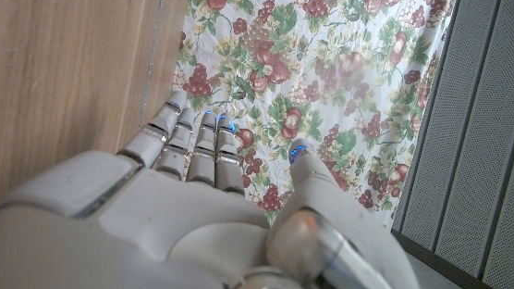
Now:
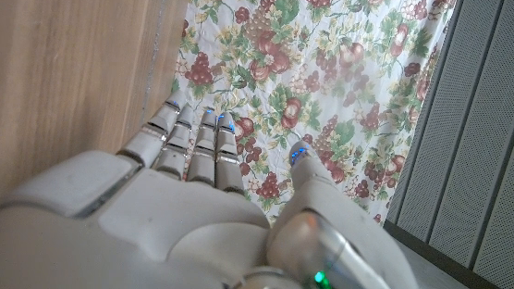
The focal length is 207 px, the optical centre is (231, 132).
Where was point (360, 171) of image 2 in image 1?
[363, 181]
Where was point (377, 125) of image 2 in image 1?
[379, 134]
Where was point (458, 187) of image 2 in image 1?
[463, 194]
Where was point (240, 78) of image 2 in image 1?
[239, 89]
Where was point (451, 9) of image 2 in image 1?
[449, 17]
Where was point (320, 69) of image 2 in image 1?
[319, 79]
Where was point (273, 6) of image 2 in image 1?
[270, 17]
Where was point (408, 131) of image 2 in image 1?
[410, 139]
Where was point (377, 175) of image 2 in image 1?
[381, 185]
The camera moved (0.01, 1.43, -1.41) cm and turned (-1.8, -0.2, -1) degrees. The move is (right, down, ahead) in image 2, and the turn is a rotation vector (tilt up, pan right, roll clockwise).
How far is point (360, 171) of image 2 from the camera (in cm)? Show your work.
Same point in image 1: (363, 181)
Lens distortion: small
Corrected for the turn = (363, 181) rotated by (1.8, 0.2, 1) degrees = (362, 177)
Shift in y = 177 - 171 = 6 px, too small to triangulate
Estimated depth ≈ 74.6 cm
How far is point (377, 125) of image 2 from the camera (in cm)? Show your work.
Same point in image 1: (379, 134)
Lens distortion: small
Corrected for the turn = (379, 134) rotated by (1.8, 0.2, 1) degrees = (380, 130)
Shift in y = 130 - 125 = 5 px, too small to triangulate
Estimated depth ≈ 72.2 cm
